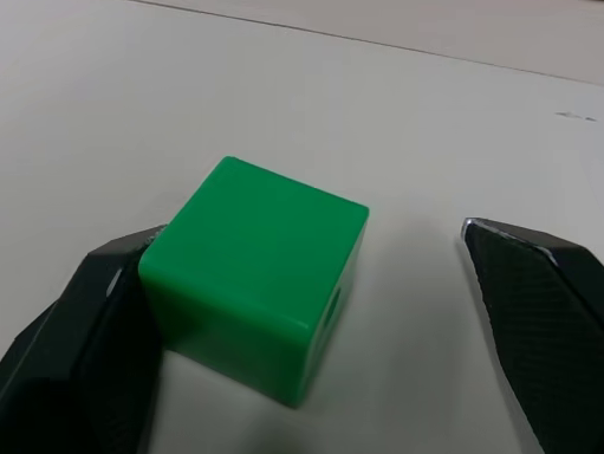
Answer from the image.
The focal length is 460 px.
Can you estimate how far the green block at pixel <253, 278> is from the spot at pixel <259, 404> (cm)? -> ~2.9cm
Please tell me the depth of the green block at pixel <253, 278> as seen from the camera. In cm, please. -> 7.2cm, roughly.
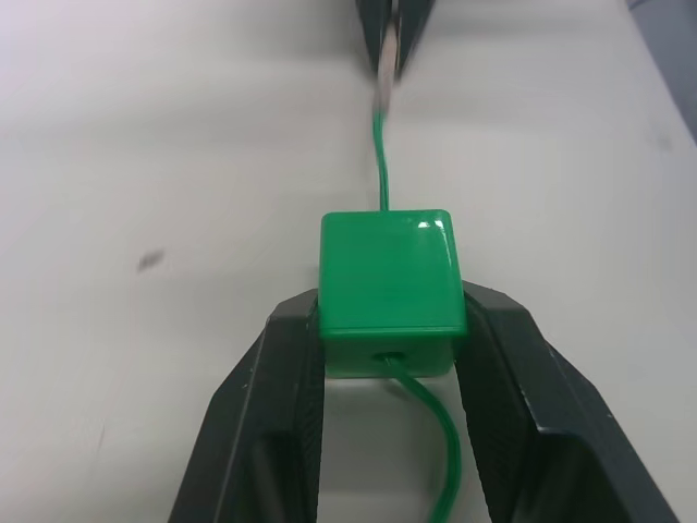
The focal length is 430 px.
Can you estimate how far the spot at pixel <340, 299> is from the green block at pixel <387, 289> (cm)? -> ~0.9cm
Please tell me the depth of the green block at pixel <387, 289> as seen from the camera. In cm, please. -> 8.2cm, roughly.
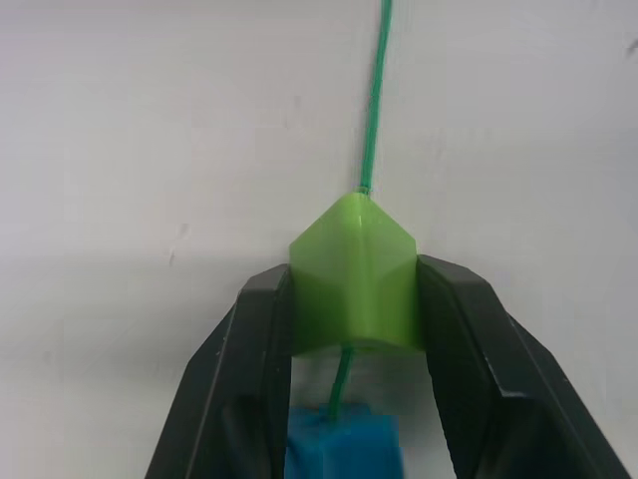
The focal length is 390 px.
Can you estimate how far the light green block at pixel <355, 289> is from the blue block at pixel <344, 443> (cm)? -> ~3.3cm
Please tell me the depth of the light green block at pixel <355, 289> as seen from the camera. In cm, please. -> 8.0cm, roughly.
